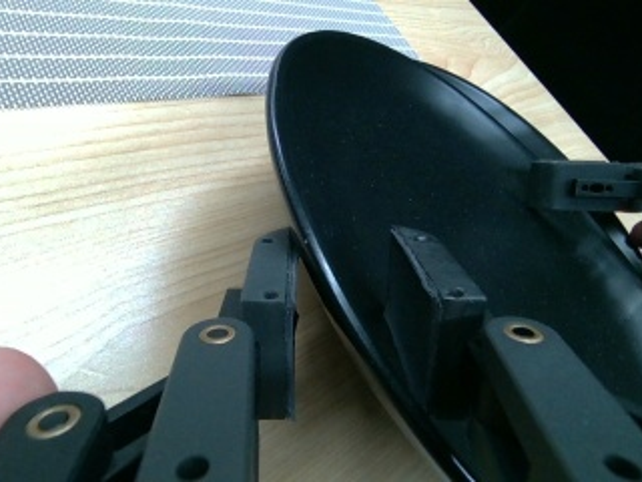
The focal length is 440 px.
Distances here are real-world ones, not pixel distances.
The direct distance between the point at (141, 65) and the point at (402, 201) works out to 13.0 cm.
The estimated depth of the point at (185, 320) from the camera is 14.3 cm.
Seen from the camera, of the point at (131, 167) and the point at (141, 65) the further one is the point at (141, 65).
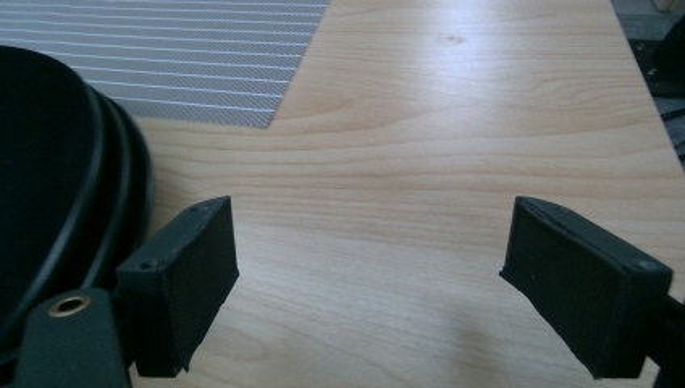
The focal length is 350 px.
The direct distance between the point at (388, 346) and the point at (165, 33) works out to 25.6 cm.
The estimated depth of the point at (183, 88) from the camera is 21.0 cm.
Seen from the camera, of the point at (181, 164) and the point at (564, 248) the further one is the point at (181, 164).
